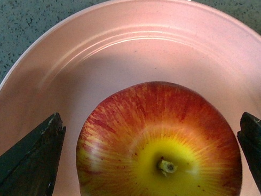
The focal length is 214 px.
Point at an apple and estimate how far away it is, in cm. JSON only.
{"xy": [159, 142], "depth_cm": 8.2}
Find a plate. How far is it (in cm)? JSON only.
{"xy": [134, 11], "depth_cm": 15.2}
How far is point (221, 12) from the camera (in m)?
0.149
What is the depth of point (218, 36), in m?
0.150
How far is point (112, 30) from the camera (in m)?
0.154
